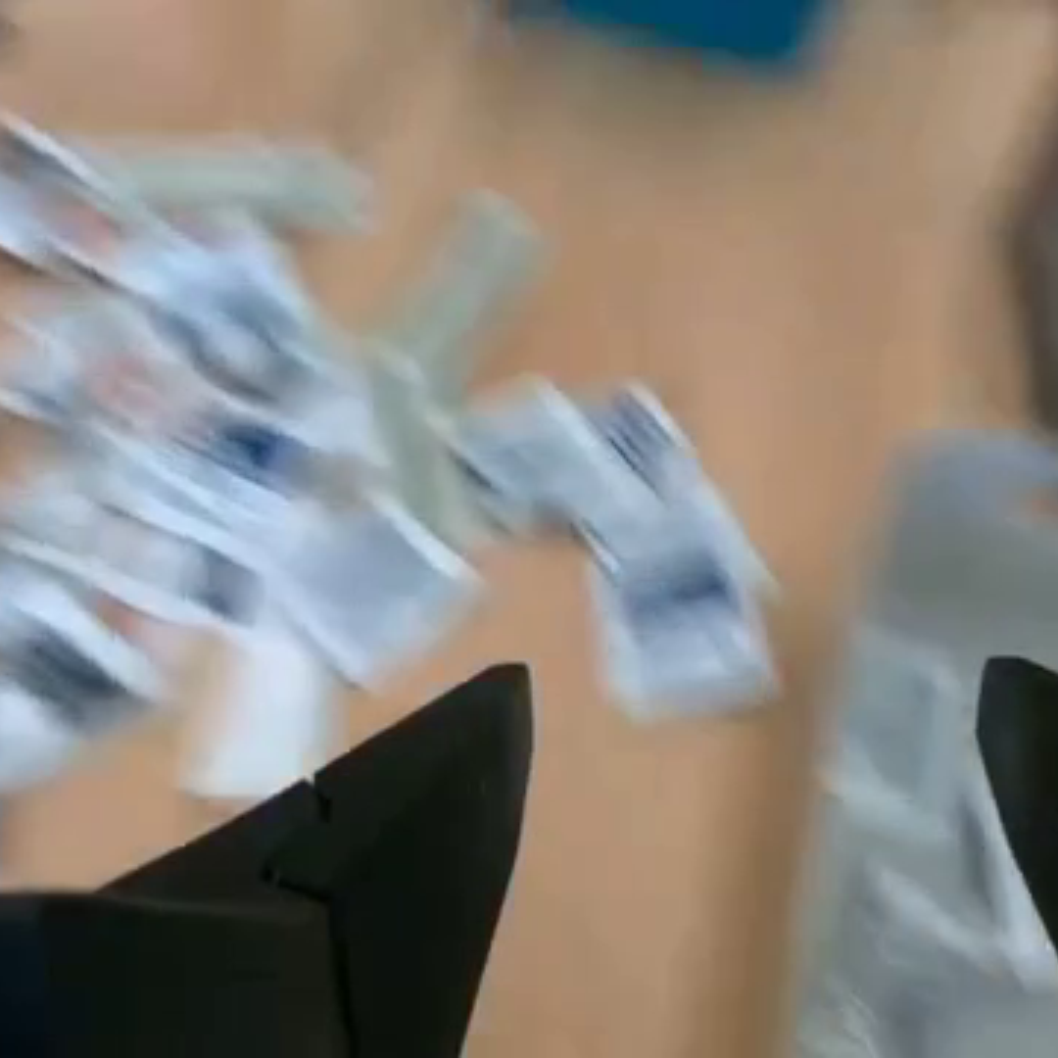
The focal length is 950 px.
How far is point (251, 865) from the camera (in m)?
0.061
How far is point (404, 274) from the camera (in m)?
0.363
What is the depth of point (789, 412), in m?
0.359
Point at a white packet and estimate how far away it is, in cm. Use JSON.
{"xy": [377, 586], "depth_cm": 30.0}
